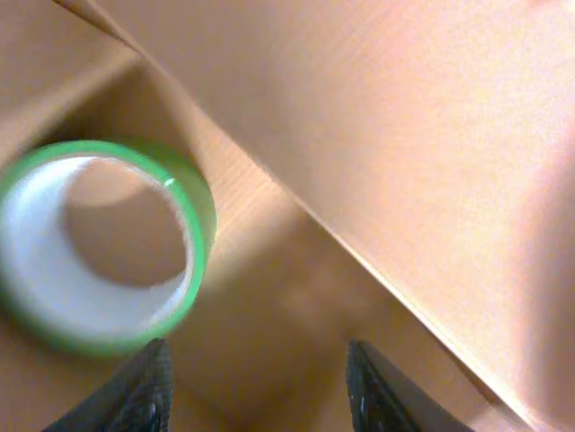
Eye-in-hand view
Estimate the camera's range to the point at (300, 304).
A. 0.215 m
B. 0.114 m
A
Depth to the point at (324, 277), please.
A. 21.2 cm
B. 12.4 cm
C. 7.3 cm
A
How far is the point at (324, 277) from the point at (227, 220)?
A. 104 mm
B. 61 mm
B
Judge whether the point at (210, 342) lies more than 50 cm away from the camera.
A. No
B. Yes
A
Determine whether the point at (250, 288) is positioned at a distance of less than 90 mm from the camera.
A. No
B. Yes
A
